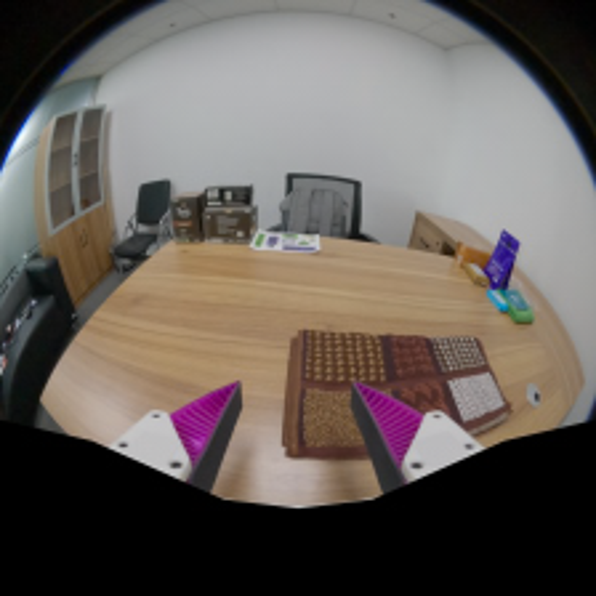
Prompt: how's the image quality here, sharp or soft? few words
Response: Slightly soft, low resolution

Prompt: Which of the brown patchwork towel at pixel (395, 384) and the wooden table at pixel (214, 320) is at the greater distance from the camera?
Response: I'd go with the wooden table.

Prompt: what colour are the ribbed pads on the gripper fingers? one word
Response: Magenta

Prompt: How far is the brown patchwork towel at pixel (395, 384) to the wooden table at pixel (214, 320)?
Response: That's roughly 30 cm.

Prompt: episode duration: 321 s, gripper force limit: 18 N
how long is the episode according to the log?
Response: The episode lasts 321 s.

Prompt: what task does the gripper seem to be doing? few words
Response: Handling or folding a cloth

